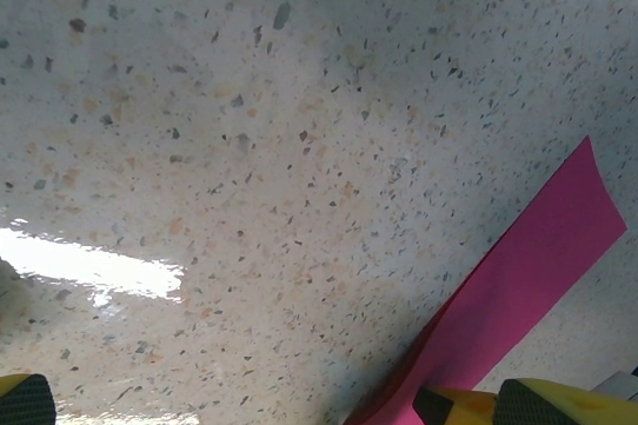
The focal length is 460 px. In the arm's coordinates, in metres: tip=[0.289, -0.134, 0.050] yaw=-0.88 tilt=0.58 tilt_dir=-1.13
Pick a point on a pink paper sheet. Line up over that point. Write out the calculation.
Pink paper sheet: pixel (570, 224)
Going straight down, the gripper lands at: (190, 285)
Offset right in the picture ≈ 0.203 m
Offset up in the picture ≈ -0.051 m (as if seen from straight overhead; perspective puts the point's pixel above the landing spot)
Picture right, in the arm's axes = (cos(yaw), sin(yaw)) = (cos(-0.88), sin(-0.88)) = (0.637, -0.771)
Picture up, in the arm's axes = (-sin(yaw), cos(yaw)) = (0.771, 0.637)
Move = offset right · picture right + offset up · picture up = 0.203 · (0.637, -0.771) + (-0.051) · (0.771, 0.637) = (0.090, -0.189) m
New position = tip + move = (0.289, -0.134) + (0.090, -0.189) = (0.379, -0.323) m
Length of the move = √(0.090² + (-0.189)²) = 0.209 m
Lined up to begin with (within 0.02 m)? 0.209 ≥ 0.02, so no
